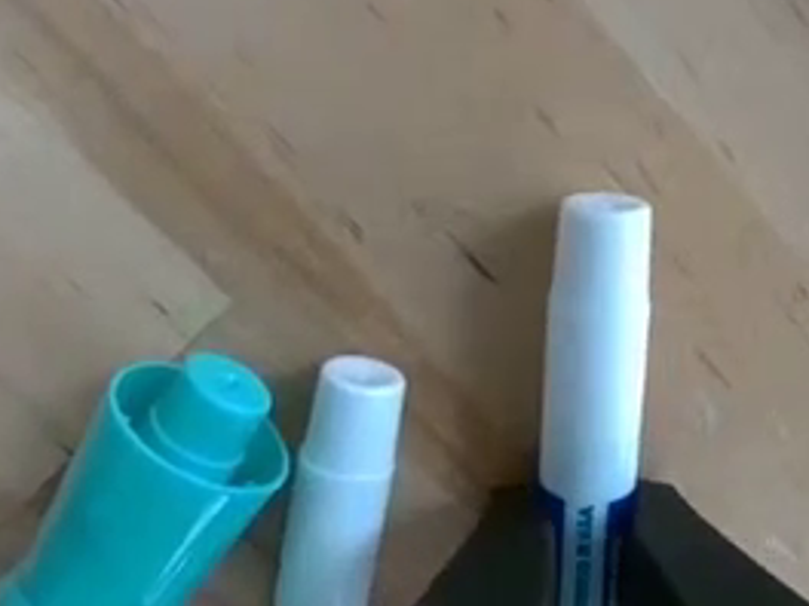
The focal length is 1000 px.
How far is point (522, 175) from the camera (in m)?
0.092
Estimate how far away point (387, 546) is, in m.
0.108
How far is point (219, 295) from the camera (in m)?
0.096
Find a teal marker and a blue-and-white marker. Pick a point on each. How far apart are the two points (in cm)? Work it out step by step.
Teal marker: at (176, 475), depth ≈ 9.0 cm
Blue-and-white marker: at (596, 307), depth ≈ 9.2 cm
Offset across the image ≈ 4.1 cm
Depth offset = 9.2 − 9.0 = 0.2 cm
Total distance = √(offset across the image² + depth offset²) = √(4.1² + 0.2²) = 4.1 cm
